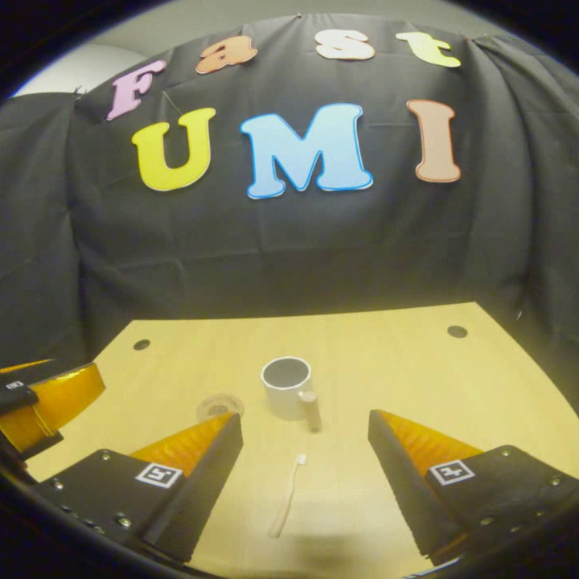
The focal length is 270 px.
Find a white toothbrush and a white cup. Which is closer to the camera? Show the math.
White toothbrush: pixel (301, 459), depth: about 32.9 cm
White cup: pixel (286, 371), depth: about 41.3 cm
Comparison: 32.9 < 41.3
Closer to the camera: white toothbrush
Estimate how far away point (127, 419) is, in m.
0.388
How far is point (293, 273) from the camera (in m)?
0.815
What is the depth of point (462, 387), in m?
0.415
